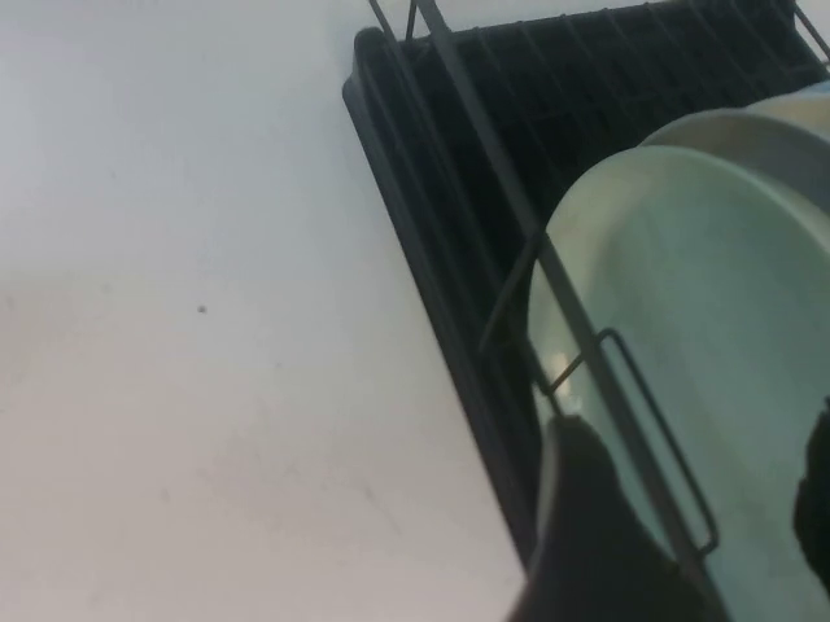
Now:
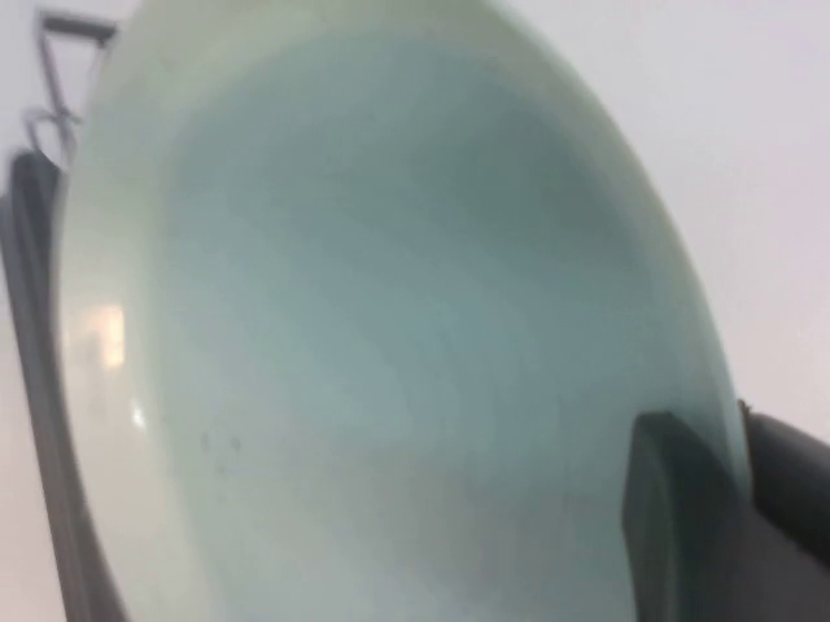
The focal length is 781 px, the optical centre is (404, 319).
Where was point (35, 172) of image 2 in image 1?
[366, 46]
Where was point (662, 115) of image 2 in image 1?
out of view
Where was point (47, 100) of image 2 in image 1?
out of view
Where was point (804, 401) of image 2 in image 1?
out of view
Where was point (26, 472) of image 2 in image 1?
[412, 324]
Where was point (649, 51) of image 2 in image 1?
out of view
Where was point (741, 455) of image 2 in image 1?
on the gripper
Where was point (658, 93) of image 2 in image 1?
out of view
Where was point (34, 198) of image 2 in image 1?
[370, 71]
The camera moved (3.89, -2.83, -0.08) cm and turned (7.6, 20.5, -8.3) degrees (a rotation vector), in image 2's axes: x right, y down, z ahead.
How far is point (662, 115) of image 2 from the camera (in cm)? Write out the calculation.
Same point in image 1: out of view, so can't triangulate
Estimated depth ≈ 53.4 cm
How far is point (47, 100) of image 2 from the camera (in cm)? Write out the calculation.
Same point in image 1: out of view, so can't triangulate
Estimated depth ≈ 47.9 cm
